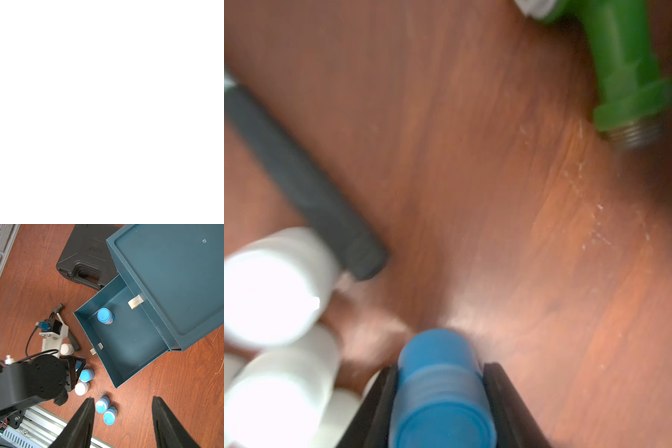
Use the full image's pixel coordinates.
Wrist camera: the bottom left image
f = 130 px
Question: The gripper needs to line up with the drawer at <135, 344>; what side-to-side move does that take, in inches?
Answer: 0.9 inches to the right

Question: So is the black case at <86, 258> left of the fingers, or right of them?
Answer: left

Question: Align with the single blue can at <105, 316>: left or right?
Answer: left

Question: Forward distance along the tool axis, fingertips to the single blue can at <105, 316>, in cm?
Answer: about 23.7 centimetres

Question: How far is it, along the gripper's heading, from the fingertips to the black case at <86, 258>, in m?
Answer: about 0.365 metres

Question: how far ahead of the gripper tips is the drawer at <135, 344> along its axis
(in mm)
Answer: about 223 millimetres

